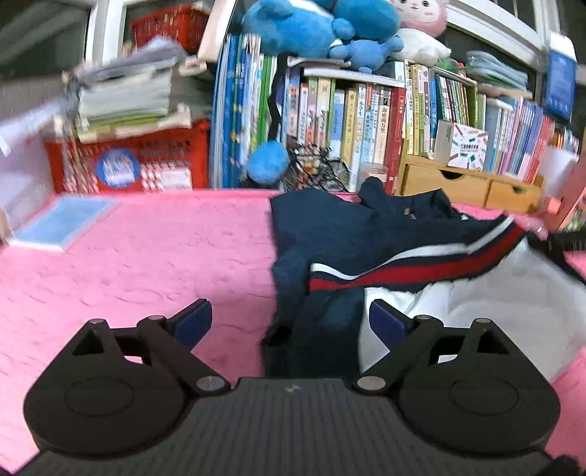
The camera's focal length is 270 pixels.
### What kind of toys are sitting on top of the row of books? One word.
Plushies

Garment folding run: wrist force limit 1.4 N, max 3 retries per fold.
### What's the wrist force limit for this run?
1.4 N

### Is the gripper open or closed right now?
The gripper is open.

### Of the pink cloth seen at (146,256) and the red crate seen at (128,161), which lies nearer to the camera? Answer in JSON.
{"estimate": "pink cloth"}

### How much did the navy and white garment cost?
Can't tell from the photo.

